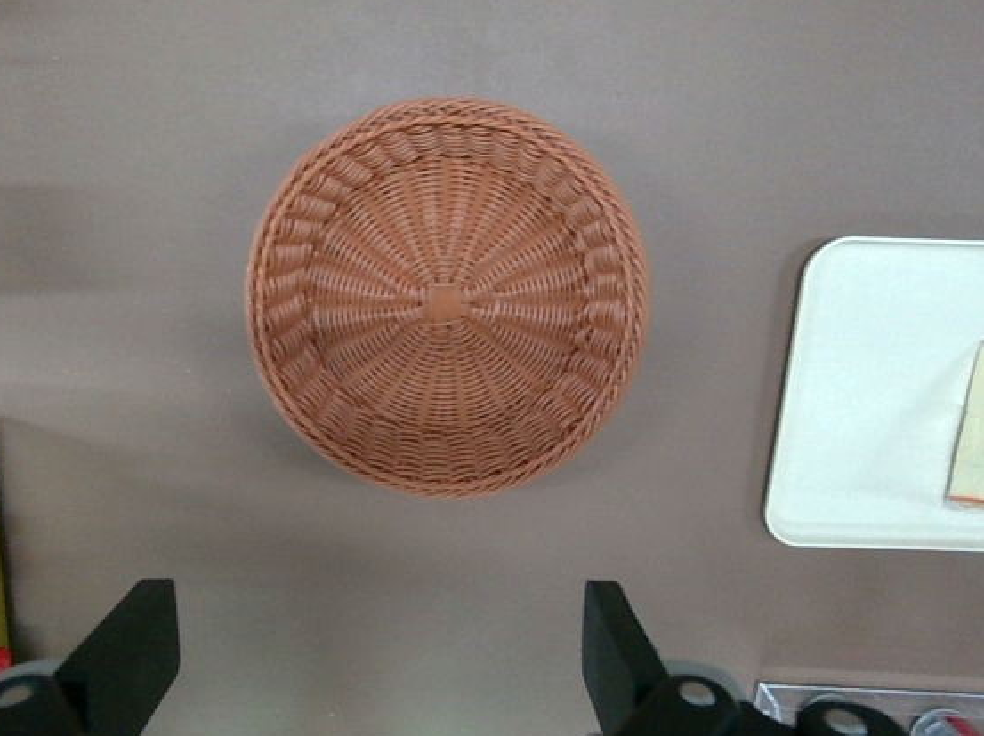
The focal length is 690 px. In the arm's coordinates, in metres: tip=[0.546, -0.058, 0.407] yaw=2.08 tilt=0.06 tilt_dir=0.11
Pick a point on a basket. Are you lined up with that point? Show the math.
Basket: at (447, 294)
Spot straight below the gripper: (430, 326)
Error right in the picture ≈ 0.013 m
Error up in the picture ≈ 0.026 m
Picture right, in the arm's axes = (cos(yaw), sin(yaw)) = (cos(2.08), sin(2.08)) = (-0.487, 0.873)
Picture up, in the arm's axes = (-sin(yaw), cos(yaw)) = (-0.873, -0.487)
Move = error right × picture right + error up × picture up = 0.013 × (-0.487, 0.873) + 0.026 × (-0.873, -0.487) = (-0.029, -0.001) m
New position = tip + move = (0.546, -0.058) + (-0.029, -0.001) = (0.517, -0.059) m
Length of the move = √((-0.029)² + (-0.001)²) = 0.029 m
Lined up (within 0.02 m)? 0.029 ≥ 0.02, so no
